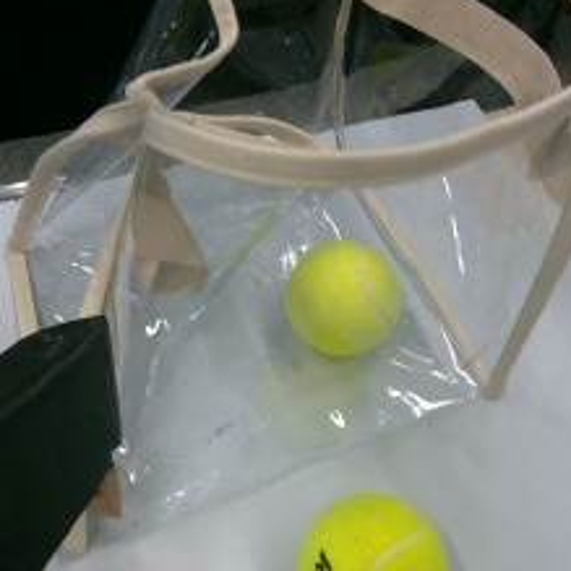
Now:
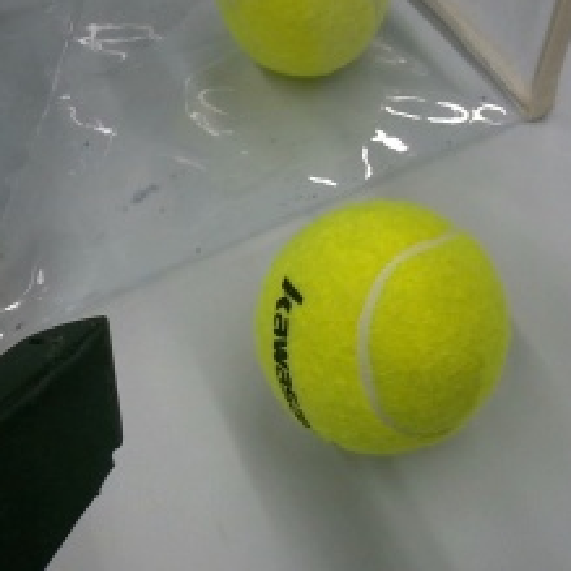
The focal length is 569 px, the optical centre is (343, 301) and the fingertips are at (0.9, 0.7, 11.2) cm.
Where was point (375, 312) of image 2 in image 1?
out of view
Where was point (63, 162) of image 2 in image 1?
[170, 395]
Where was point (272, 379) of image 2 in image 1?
out of view
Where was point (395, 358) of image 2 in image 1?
out of view
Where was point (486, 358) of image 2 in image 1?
out of view
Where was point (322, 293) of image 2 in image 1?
[342, 569]
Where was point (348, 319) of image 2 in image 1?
out of view
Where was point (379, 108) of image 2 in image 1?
[386, 383]
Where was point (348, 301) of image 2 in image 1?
out of view
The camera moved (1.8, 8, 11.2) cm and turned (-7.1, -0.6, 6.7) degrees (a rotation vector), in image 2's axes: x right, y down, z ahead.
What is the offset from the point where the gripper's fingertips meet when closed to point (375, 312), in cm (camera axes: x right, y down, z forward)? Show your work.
Same point in image 1: out of view, so can't triangulate
Depth by eye ≈ 12.2 cm
Right of the camera = (x − centre x) × depth / focal length = (375 − 343) × 12.2 / 569 = 0.7 cm
Down from the camera = (y − centre y) × depth / focal length = (312 − 301) × 12.2 / 569 = 0.2 cm
Offset = (right, down, depth) − fingertips = (0.7, 0.2, 12.2) − (0.9, 0.7, 11.2) = (-0.2, -0.5, 1.0) cm
Between the fingers? maybe
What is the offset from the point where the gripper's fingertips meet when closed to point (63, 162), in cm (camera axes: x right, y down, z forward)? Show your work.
Same point in image 1: (170, 395)
Lens distortion: small
Without the rotation = (170, 395) rotated by (7.1, 0.6, -6.7) degrees = (187, 342)
Shift in y = 342 − 162 = 180 px
Pixels from centre = 342 − 301 = 41 px
Depth = (focal length × move down − pixels from centre × move ahead) / shift = (569 × 8 − 41 × 11.2) / 180 = (4552 − 459.2) / 180 = 4092.8 / 180 = 22.7 cm
Right of the camera = (x − centre x) × depth / focal length = (63 − 343) × 22.7 / 569 = -11.2 cm
Down from the camera = (y − centre y) × depth / focal length = (162 − 301) × 22.7 / 569 = -5.5 cm
Offset = (right, down, depth) − fingertips = (-11.2, -5.5, 22.7) − (0.9, 0.7, 11.2) = (-12.1, -6.2, 11.5) cm
Between the fingers? no
